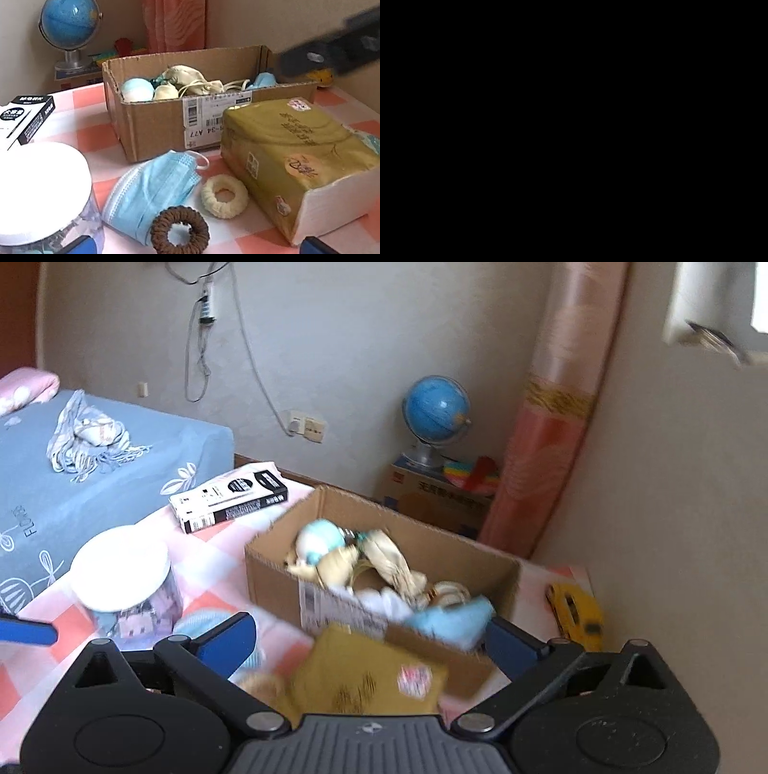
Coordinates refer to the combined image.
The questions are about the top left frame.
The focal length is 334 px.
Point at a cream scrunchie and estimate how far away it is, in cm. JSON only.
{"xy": [225, 196], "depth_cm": 30.3}
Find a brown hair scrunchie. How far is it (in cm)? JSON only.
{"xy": [180, 232], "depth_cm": 26.4}
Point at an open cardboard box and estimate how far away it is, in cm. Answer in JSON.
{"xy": [157, 119], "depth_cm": 31.5}
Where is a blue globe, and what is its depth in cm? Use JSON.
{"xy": [69, 22], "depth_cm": 95.0}
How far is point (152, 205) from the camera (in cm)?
25.7
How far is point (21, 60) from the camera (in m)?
1.122
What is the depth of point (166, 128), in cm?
32.5
